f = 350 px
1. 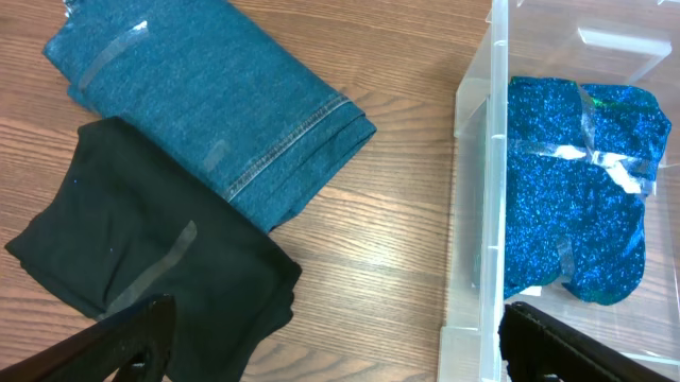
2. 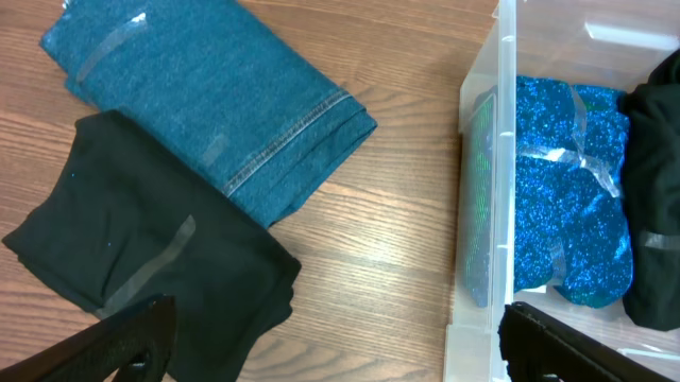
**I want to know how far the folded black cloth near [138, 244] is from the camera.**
297 millimeters from the camera.

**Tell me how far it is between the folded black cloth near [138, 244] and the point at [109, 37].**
roughly 200 millimeters

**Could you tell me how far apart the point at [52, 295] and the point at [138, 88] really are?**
Roughly 212 millimeters in a straight line.

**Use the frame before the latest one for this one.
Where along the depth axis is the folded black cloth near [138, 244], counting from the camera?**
That's 301 millimeters.

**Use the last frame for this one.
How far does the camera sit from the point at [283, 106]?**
Maybe 332 millimeters.

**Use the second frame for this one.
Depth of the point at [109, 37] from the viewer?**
325 millimeters, roughly.

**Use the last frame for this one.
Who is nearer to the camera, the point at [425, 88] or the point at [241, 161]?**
Going with the point at [241, 161].

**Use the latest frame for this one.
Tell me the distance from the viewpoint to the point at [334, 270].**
Around 343 millimeters.

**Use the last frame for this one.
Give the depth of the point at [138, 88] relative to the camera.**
Approximately 322 millimeters.

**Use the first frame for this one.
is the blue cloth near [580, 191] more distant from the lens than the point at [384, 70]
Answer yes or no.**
no

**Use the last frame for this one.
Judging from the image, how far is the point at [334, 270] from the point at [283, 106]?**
The distance is about 167 millimeters.

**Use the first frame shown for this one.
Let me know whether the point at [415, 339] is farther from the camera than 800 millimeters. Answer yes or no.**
no

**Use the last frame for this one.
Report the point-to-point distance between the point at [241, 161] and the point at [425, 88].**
Approximately 226 millimeters.

